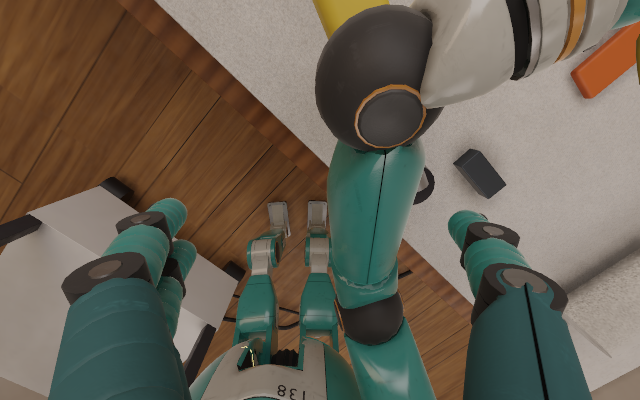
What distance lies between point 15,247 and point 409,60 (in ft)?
4.40

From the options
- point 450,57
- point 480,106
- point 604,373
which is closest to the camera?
point 450,57

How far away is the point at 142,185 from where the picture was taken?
122.4 centimetres

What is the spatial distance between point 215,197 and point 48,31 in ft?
2.96

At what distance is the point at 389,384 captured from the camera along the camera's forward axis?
0.933 feet

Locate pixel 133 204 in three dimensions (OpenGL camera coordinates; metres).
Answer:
(-0.943, -0.023, -1.257)

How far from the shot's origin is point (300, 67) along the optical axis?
0.40 metres

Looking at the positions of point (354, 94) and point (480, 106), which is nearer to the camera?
point (354, 94)

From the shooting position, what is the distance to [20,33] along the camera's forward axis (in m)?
0.99

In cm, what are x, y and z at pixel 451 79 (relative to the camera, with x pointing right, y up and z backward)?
(5.3, 4.9, -10.1)

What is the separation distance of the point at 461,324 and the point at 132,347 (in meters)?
1.99

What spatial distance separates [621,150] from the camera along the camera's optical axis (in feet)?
1.53

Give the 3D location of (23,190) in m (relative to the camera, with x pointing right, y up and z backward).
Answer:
(-1.450, 0.046, -1.215)

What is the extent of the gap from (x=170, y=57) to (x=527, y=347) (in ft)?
4.41

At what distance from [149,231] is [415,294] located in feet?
5.44

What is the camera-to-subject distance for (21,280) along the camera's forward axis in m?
0.91

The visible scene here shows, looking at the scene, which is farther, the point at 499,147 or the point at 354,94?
the point at 499,147

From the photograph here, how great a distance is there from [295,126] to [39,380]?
5.356 ft

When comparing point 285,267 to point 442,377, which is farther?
point 442,377

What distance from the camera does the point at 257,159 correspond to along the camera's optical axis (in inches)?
47.07

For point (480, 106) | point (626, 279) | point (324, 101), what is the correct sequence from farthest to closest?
1. point (626, 279)
2. point (480, 106)
3. point (324, 101)

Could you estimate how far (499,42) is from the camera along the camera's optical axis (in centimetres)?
9.4

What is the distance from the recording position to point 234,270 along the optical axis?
4.301 feet
